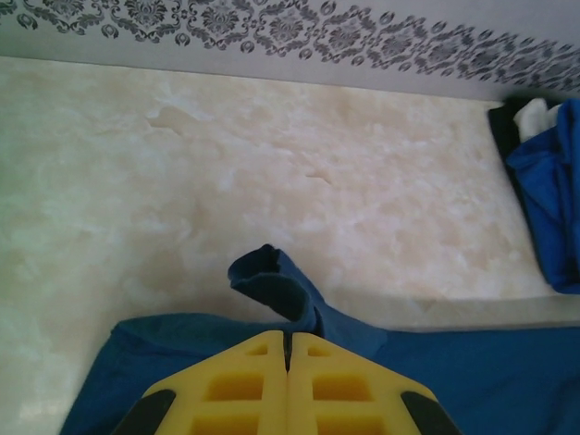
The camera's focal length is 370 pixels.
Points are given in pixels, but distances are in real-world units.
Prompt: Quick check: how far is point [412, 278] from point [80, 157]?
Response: 13.1 inches

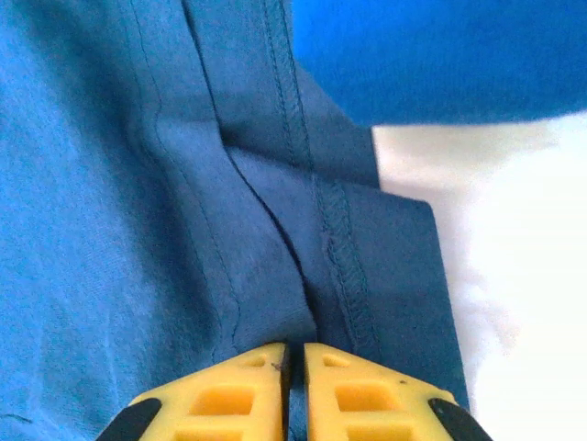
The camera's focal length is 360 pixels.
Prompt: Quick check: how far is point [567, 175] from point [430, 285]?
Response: 1.6 inches

